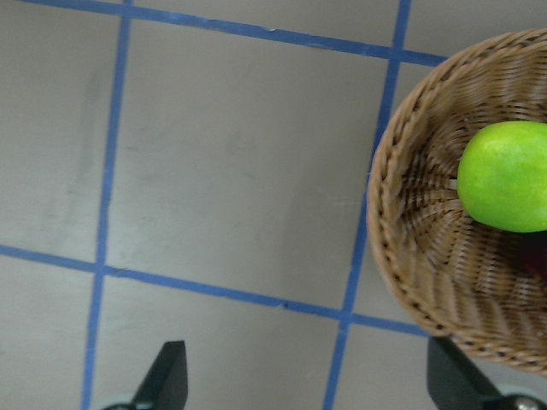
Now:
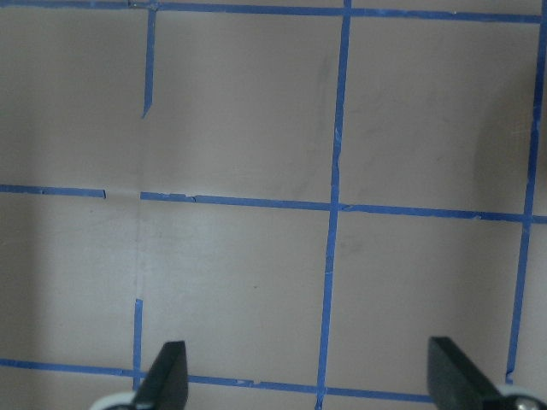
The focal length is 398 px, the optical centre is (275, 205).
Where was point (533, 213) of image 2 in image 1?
[355, 311]
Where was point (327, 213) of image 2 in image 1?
[91, 275]
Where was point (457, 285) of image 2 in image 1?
[248, 386]
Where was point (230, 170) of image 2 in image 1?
out of view
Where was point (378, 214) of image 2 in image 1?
[154, 286]
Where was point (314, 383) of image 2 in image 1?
out of view
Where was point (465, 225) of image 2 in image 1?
[264, 313]
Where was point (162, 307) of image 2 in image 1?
out of view
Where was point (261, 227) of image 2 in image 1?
[8, 283]
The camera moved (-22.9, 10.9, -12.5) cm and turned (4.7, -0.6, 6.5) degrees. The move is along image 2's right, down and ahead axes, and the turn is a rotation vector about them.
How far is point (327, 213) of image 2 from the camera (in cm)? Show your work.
Match in image 1: (91, 275)
Lens distortion: small
Corrected for the turn = (91, 275) rotated by (-4.7, 0.6, -6.5) degrees = (103, 329)
Shift in x = 103 - 327 = -224 px
Pixels from centre = 103 - 275 = -172 px
Depth = (focal length * move right - pixels from centre * move ahead) / shift = (398 * (-22.9) - (-172) * (-12.5)) / (-224) = (-9114.2 - 2150) / (-224) = -11264.2 / (-224) = 50.3 cm
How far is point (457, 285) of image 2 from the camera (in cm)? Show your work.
Match in image 1: (248, 386)
Lens distortion: small
Corrected for the turn = (248, 386) rotated by (-4.7, 0.6, -6.5) degrees = (275, 429)
Shift in x = 275 - 457 = -182 px
Pixels from centre = 275 - 275 = 0 px
Depth = (focal length * move right - pixels from centre * move ahead) / shift = (398 * (-22.9) - 0 * (-12.5)) / (-182) = (-9114.2 - 0) / (-182) = -9114.2 / (-182) = 50.1 cm
